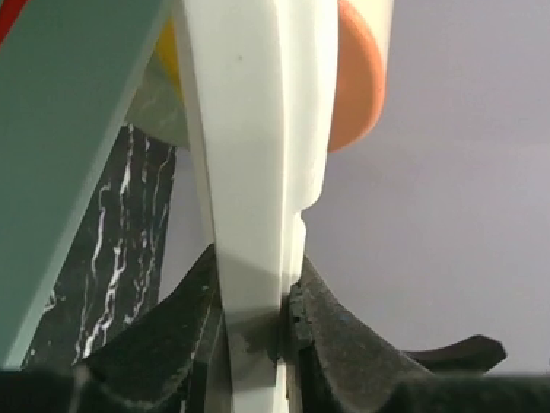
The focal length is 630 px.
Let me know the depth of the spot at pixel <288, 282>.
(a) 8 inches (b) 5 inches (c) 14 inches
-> (b) 5 inches
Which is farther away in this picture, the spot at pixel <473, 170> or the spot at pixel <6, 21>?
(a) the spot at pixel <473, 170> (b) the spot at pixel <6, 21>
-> (a) the spot at pixel <473, 170>
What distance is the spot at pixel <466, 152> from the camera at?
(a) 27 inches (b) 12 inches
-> (a) 27 inches
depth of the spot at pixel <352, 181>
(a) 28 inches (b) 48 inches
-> (a) 28 inches
